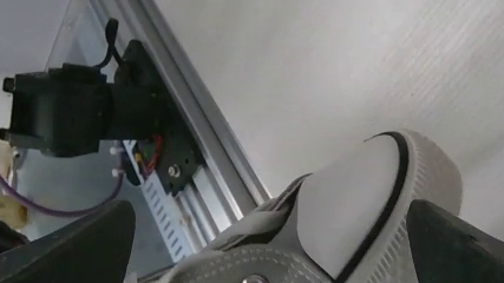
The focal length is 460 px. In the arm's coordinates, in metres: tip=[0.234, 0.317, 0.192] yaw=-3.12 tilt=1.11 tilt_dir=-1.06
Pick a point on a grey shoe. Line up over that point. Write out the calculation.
Grey shoe: pixel (303, 282)
Where the gripper would land: (327, 201)
Offset right in the image ≈ -0.001 m
Offset up in the image ≈ -0.028 m
Image right, in the arm's axes = (cos(yaw), sin(yaw)) = (cos(-3.12), sin(-3.12)) = (-1.000, -0.022)
Image up, in the arm's axes = (-sin(yaw), cos(yaw)) = (0.022, -1.000)
Move = offset right × image right + offset up × image up = -0.001 × (-1.000, -0.022) + (-0.028) × (0.022, -1.000) = (0.000, 0.028) m
Target = tip + move = (0.234, 0.317) + (0.000, 0.028) = (0.234, 0.345) m
Distance to move = √(0.000² + 0.028²) = 0.028 m
Lined up to begin with (within 0.02 m)? 0.028 ≥ 0.02, so no
